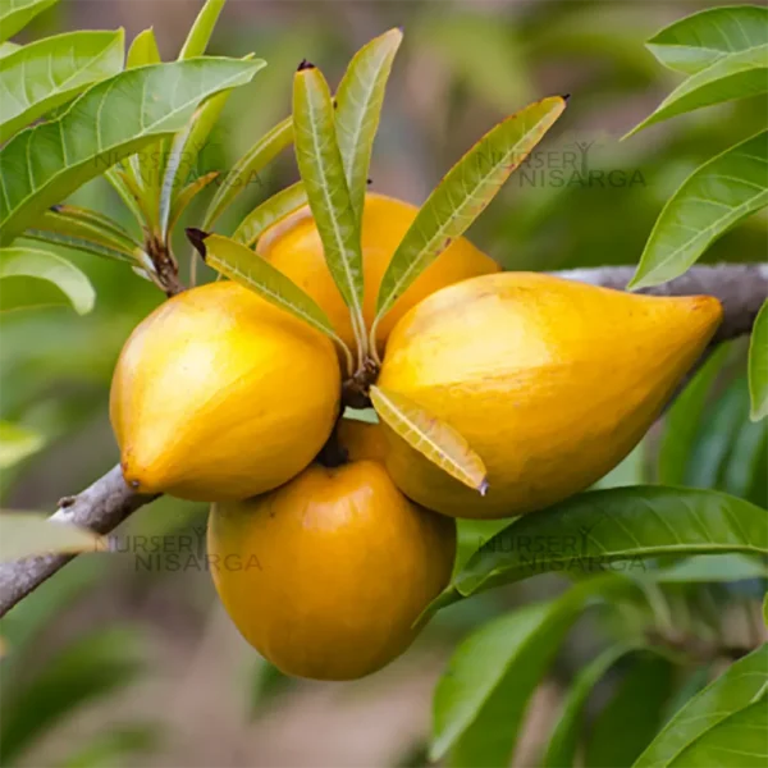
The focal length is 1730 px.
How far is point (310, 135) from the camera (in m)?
0.470
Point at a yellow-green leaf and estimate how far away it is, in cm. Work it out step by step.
Pixel: (466, 196)
Edge pixels: (371, 334), (553, 96)
Size in pixels = sqrt((553 - 371)^2 + (334 - 96)^2) = 300 px
Actual size: about 8.3 cm
Distance = focal length * actual size / size in pixels = 1730 * 8.3 / 300 = 47.9 cm
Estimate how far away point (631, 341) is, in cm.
46.6
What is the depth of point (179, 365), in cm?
45.7
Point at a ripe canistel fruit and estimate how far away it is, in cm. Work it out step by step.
Pixel: (538, 383)
Edge pixels: (387, 434), (720, 321)
Size in pixels = sqrt((720 - 387)^2 + (434 - 321)^2) = 352 px
Actual size: about 9.4 cm
Distance = focal length * actual size / size in pixels = 1730 * 9.4 / 352 = 46.2 cm
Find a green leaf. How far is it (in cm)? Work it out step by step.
Pixel: (329, 188)
Edge pixels: (304, 68), (362, 355)
Size in pixels = sqrt((362 - 304)^2 + (355 - 68)^2) = 293 px
Actual size: about 8.0 cm
Distance = focal length * actual size / size in pixels = 1730 * 8.0 / 293 = 47.2 cm
